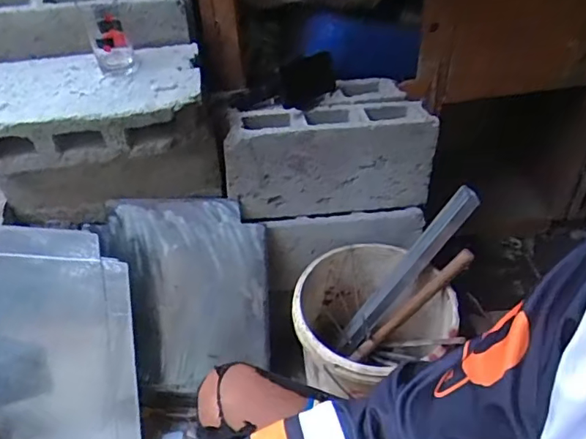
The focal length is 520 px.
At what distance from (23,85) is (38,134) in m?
0.11

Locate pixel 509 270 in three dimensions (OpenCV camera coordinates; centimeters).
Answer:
(66.6, 15.7, 159.1)

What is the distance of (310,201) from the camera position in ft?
3.45

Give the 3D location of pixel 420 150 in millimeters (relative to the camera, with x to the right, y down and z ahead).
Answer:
(250, -135, 1011)

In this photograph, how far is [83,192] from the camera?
3.312 ft

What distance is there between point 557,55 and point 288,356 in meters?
0.97

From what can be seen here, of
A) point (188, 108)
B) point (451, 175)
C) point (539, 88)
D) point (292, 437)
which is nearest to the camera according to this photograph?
point (292, 437)

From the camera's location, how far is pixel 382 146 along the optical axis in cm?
99.4

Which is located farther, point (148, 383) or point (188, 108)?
point (148, 383)

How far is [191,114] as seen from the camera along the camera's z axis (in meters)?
0.86

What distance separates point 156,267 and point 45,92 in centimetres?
38.6

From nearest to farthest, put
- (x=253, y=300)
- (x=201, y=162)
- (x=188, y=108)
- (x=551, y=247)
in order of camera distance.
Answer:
(x=188, y=108)
(x=201, y=162)
(x=253, y=300)
(x=551, y=247)

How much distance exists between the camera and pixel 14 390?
1098mm

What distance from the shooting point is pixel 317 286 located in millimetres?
1092

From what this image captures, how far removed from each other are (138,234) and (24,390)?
1.446 feet

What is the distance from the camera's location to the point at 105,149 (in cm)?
86.0

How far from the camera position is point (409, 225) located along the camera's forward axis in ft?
3.64

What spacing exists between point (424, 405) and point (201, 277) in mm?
745

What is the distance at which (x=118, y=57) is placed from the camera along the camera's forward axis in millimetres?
906

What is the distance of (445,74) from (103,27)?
2.461ft

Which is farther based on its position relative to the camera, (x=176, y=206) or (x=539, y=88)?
(x=539, y=88)

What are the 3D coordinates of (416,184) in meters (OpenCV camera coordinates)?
(0.254, -0.073, 1.066)

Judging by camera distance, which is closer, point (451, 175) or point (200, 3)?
point (200, 3)
